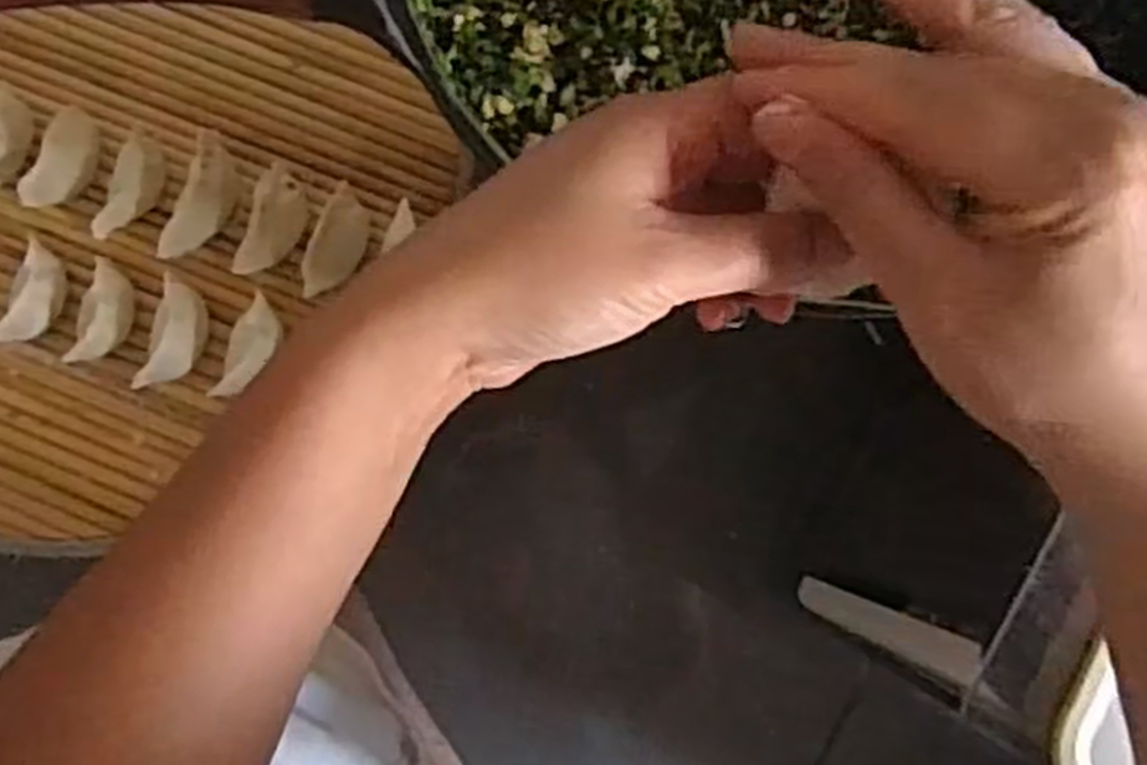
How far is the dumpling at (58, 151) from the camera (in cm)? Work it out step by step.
Opposite edges: (78, 108), (28, 208)
True size ≈ 5.9 cm
Size in pixels = √((78 - 28)² + (208 - 108)²) = 112 px
Focal length ≈ 1070 px
Distance = focal length × true size / size in pixels = 1070 × 5.9 / 112 = 56.4 cm
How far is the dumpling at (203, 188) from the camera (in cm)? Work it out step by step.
Opposite edges: (219, 135), (169, 260)
True size ≈ 7.1 cm
Size in pixels = √((219 - 169)² + (260 - 135)²) = 135 px
Distance = focal length × true size / size in pixels = 1070 × 7.1 / 135 = 56.3 cm
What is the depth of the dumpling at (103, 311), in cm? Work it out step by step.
Opposite edges: (107, 259), (72, 364)
True size ≈ 5.7 cm
Size in pixels = √((107 - 72)² + (364 - 259)²) = 111 px
Distance = focal length × true size / size in pixels = 1070 × 5.7 / 111 = 54.9 cm
